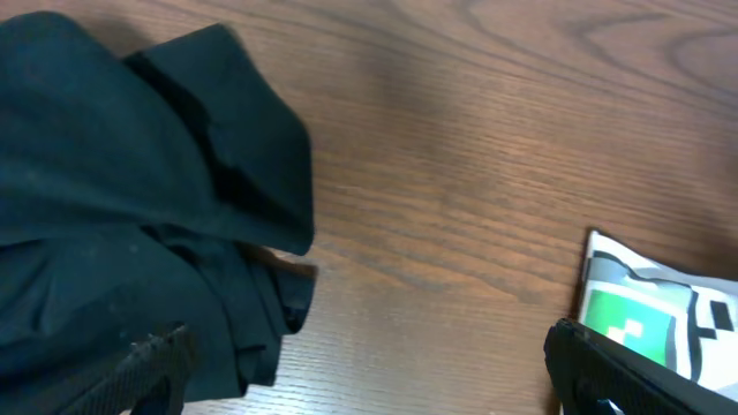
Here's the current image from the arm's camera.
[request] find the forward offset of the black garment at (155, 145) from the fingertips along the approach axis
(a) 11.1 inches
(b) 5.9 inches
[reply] b
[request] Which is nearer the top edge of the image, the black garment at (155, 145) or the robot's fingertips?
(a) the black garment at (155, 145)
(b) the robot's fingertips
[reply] a
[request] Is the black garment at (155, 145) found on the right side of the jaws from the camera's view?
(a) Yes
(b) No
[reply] b
